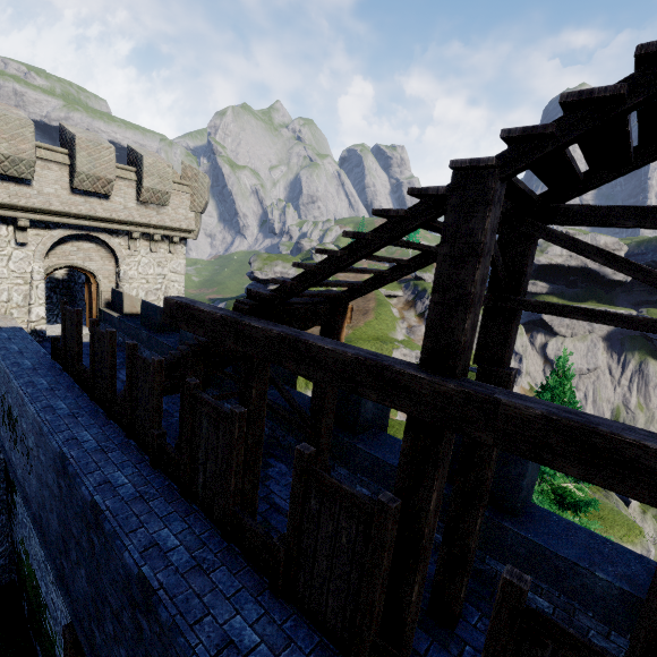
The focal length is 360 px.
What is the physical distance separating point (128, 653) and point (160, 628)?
1286 mm

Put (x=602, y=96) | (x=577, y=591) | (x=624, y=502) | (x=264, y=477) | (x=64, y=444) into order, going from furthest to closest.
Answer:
(x=624, y=502) → (x=264, y=477) → (x=64, y=444) → (x=577, y=591) → (x=602, y=96)

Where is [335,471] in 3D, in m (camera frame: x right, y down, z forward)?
(0.15, 2.90, 7.35)

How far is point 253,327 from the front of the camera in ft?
13.5

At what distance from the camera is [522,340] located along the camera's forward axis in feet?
202

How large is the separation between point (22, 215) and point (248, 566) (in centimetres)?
1435

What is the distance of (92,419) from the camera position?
6800 millimetres

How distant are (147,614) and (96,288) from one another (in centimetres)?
1521

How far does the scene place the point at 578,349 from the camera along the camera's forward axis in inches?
2547

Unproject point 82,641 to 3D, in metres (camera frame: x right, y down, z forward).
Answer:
(-3.65, 4.65, 5.46)

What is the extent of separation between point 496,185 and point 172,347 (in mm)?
11021

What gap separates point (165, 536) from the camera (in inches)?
173

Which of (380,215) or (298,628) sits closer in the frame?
(380,215)

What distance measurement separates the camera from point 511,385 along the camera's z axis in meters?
4.04

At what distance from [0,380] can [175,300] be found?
25.4ft

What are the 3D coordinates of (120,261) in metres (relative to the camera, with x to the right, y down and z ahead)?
(-9.09, -2.96, 15.98)

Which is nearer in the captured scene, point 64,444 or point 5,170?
point 64,444

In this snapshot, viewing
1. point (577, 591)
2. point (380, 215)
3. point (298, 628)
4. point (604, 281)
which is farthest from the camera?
point (604, 281)

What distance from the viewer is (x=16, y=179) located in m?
12.2

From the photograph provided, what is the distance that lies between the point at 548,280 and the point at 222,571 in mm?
79790

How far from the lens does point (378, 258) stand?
4.09 m

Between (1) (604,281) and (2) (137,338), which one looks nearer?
(2) (137,338)

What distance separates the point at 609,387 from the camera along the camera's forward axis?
208 feet
